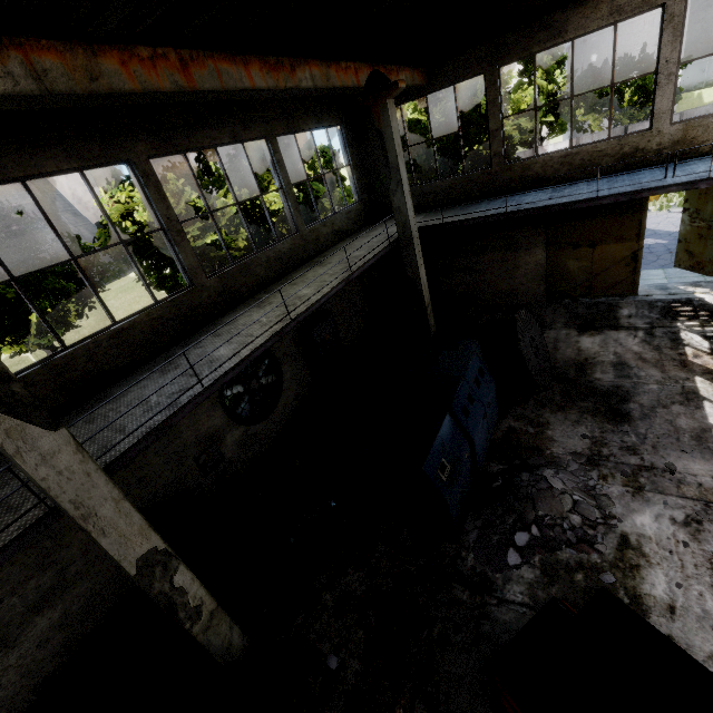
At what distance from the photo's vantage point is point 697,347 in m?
9.23

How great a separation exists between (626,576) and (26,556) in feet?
31.2

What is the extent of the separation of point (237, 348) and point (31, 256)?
18.1m

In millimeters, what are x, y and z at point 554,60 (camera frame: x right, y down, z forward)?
(14977, -22402, 27000)

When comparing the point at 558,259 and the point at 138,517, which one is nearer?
the point at 138,517

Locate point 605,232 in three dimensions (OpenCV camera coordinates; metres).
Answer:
(8.07, -4.03, 11.55)

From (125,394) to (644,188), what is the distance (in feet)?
39.3

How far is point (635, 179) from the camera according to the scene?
9.26 meters

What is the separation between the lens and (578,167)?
1074cm

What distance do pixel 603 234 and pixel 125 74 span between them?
43.0 ft

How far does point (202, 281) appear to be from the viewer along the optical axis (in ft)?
27.1

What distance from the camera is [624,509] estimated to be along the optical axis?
20.6 feet

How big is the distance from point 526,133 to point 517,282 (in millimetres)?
23280

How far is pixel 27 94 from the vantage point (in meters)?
3.37

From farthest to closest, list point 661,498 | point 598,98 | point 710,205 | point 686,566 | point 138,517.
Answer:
point 598,98 → point 710,205 → point 661,498 → point 686,566 → point 138,517

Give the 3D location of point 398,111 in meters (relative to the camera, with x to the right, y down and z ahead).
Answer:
(3.21, -18.80, 27.41)

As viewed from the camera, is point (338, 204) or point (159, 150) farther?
point (338, 204)

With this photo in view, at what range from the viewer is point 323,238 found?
39.3 ft

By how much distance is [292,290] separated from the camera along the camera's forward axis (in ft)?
29.8

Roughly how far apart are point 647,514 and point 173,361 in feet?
29.6

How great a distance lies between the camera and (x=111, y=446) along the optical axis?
4566 millimetres

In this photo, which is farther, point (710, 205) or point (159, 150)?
point (710, 205)

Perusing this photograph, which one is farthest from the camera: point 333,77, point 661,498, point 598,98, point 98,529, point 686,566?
point 598,98
